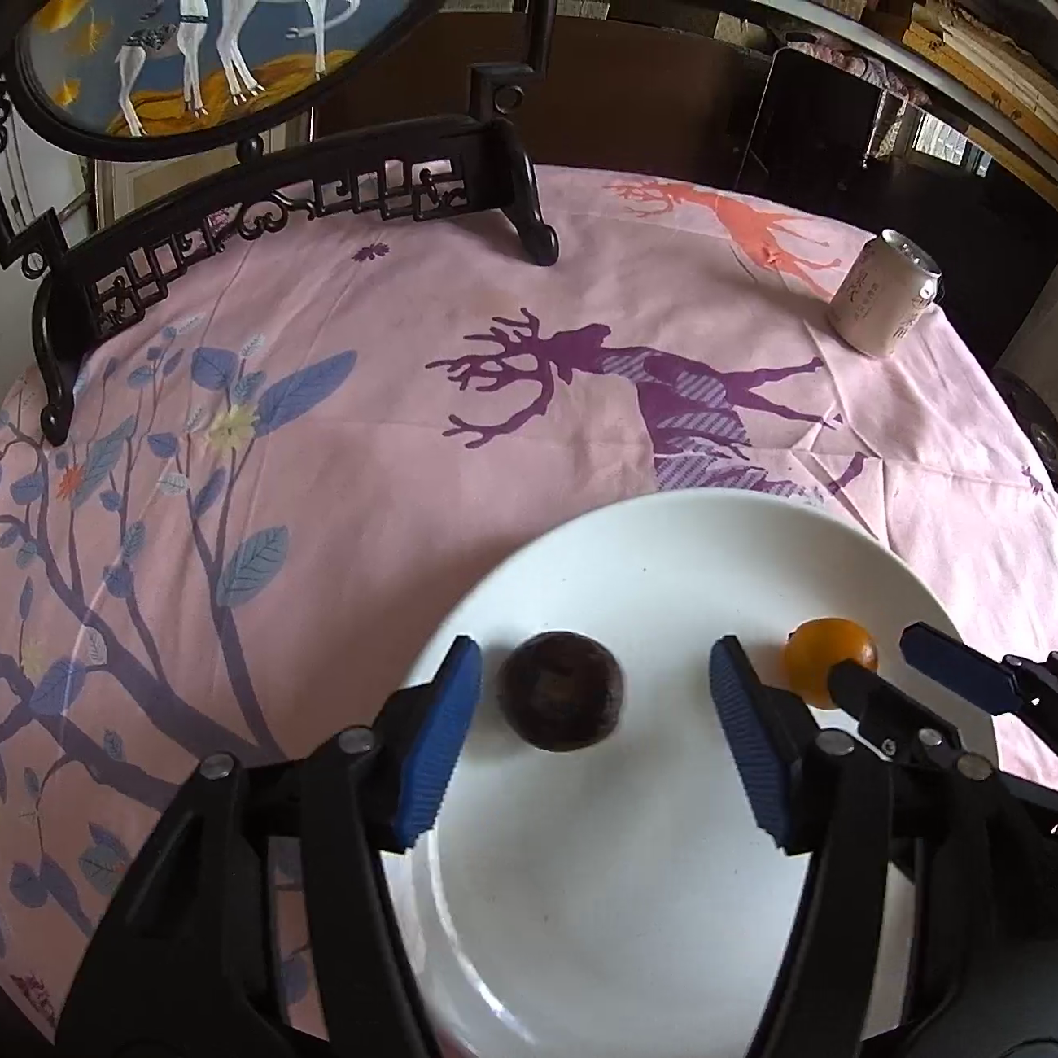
Checking the dark brown-purple fruit at pixel (x=559, y=690) against the black carved stand at pixel (x=285, y=204), the one with less depth is the dark brown-purple fruit.
For the pink tablecloth at pixel (x=350, y=456) versus the white plate at pixel (x=675, y=896), closer to the camera is the white plate.
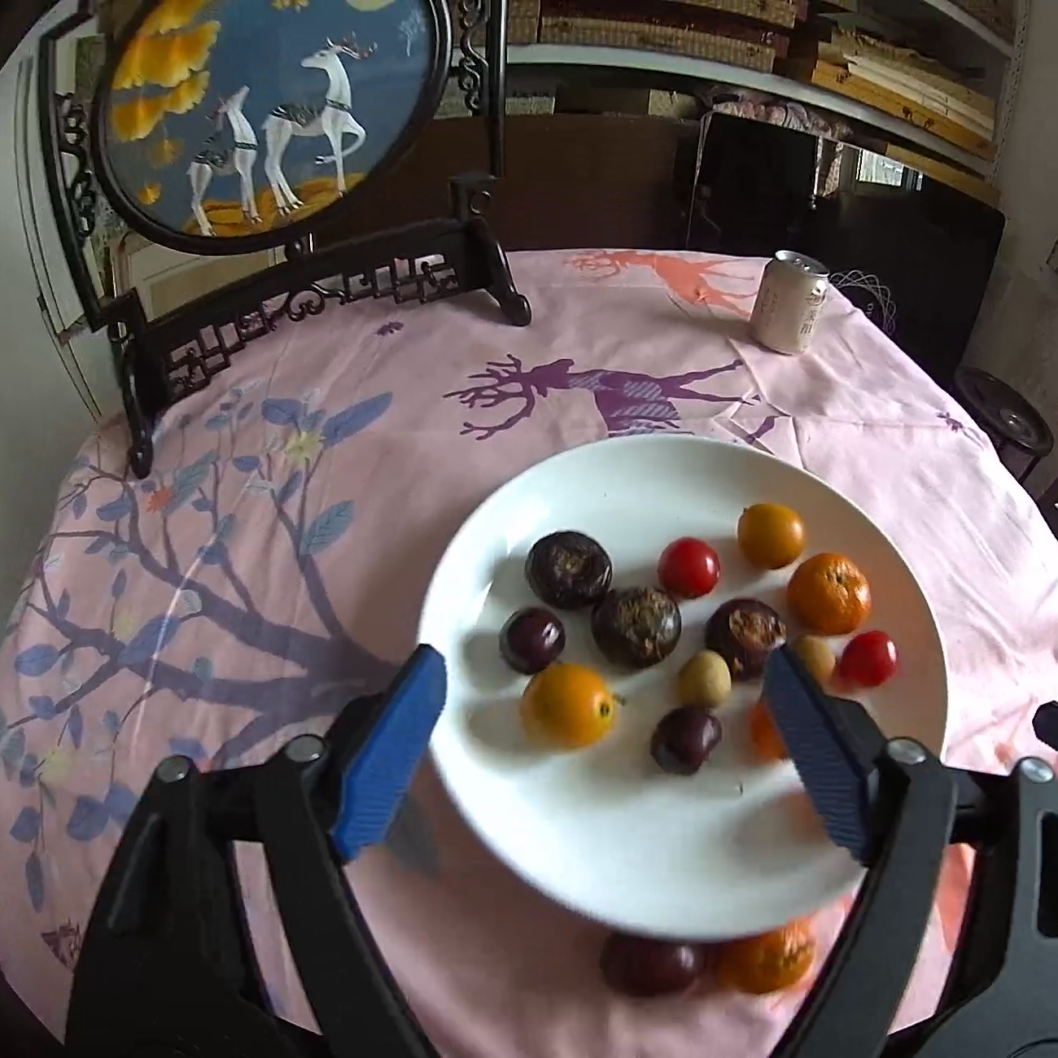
Checking the white plate at pixel (x=604, y=855) against the dark chestnut at pixel (x=636, y=627), the one with less depth is the white plate.
